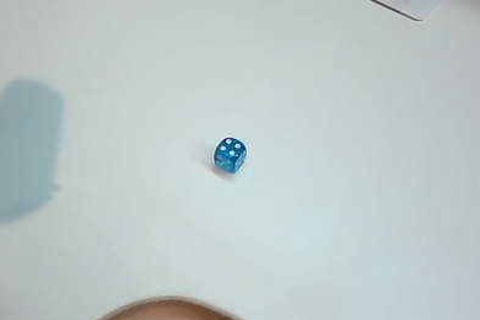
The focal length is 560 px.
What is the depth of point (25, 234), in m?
0.242
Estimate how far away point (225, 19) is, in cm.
33.1
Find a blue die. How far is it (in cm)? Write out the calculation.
Location: (228, 155)
Opposite edges: (223, 168), (237, 140)
Apparent size = √((237 − 223)² + (168 − 140)²) = 31 px
Physical size ≈ 1.4 cm
Distance from the camera = focal length × physical size / apparent size = 560 × 1.4 / 31 = 25.3 cm
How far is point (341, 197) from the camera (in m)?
0.253
